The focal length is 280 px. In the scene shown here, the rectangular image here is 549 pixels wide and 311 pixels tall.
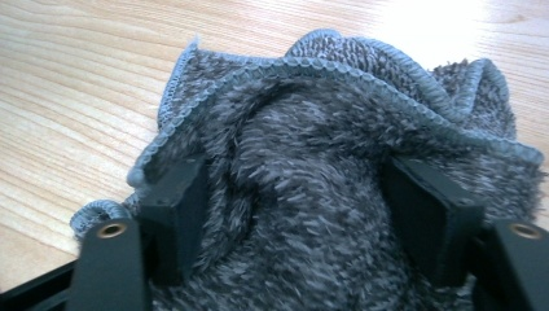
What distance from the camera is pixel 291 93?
90mm

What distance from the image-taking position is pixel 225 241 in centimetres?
8.3

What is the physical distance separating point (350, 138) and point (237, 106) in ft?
0.120

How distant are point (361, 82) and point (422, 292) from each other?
2.46 inches

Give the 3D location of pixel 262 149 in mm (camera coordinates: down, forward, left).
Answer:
(-2, 86, 4)

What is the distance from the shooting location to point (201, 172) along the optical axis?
8.2 centimetres

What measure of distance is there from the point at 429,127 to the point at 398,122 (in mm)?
10

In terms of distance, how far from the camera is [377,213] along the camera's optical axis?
85 mm

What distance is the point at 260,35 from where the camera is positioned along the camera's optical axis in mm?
164

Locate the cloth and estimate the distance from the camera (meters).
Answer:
(324,161), 0.086 meters

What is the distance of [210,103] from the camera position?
0.294 feet

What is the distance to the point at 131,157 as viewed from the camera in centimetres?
12.3

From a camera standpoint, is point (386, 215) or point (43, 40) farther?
point (43, 40)

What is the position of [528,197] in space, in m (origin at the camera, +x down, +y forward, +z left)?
(0.013, 0.087, -0.079)

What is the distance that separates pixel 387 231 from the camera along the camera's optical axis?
0.083m

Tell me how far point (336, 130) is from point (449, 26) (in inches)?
5.26
